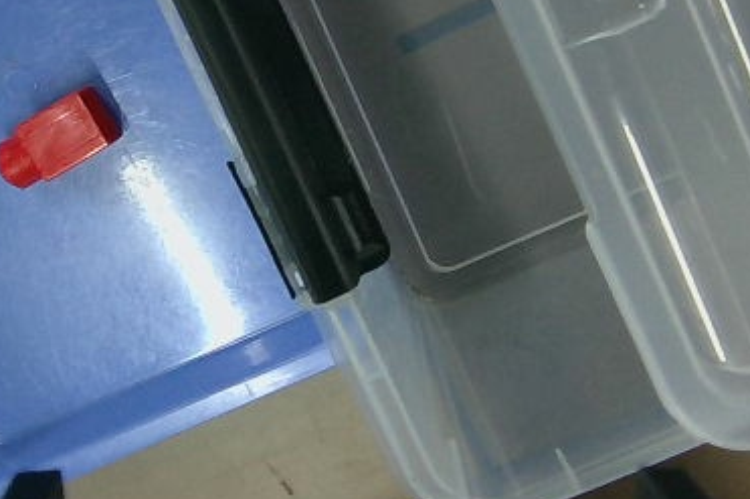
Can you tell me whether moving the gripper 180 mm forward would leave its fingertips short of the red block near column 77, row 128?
Yep
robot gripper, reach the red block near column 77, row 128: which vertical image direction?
Up
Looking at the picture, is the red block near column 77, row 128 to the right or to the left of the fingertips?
Left
